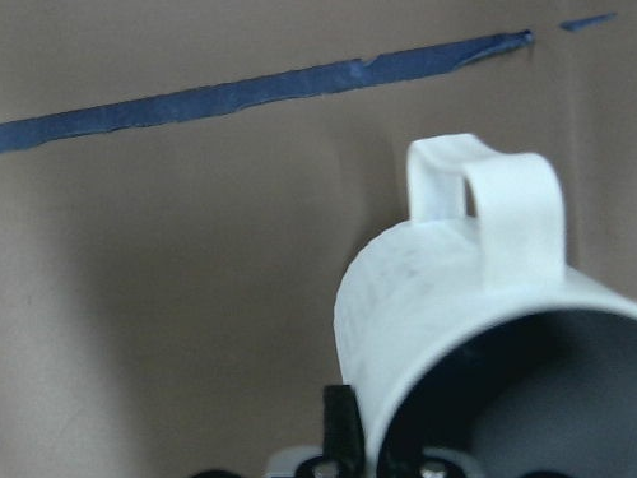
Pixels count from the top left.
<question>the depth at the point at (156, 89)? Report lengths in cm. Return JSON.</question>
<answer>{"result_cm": 20.7}</answer>
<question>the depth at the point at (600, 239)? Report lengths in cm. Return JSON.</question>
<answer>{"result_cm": 22.4}</answer>
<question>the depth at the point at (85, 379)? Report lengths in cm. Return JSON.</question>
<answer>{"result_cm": 23.3}</answer>
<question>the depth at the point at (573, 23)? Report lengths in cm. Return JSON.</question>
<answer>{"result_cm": 20.6}</answer>
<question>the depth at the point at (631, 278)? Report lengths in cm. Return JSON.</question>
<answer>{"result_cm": 22.8}</answer>
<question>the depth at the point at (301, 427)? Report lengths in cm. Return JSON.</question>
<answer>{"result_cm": 24.1}</answer>
